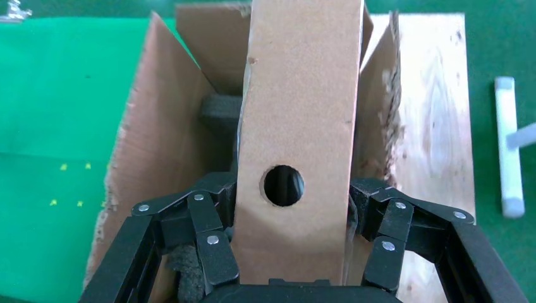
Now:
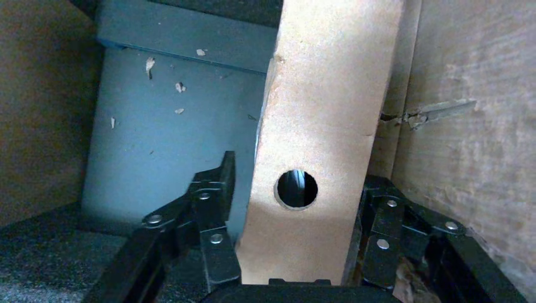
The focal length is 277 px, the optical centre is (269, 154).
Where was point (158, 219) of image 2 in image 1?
on the gripper
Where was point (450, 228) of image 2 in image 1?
on the gripper
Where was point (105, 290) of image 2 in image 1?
on the gripper
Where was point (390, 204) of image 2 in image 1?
on the gripper
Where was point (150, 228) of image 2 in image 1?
on the gripper
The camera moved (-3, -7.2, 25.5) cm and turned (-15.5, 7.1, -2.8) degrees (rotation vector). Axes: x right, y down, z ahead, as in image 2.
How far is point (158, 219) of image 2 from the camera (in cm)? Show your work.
Same point in image 1: it moves with the camera, so can't triangulate
Depth: about 10.1 cm
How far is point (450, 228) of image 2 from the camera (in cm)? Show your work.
Same point in image 1: it moves with the camera, so can't triangulate
Depth: about 9.8 cm
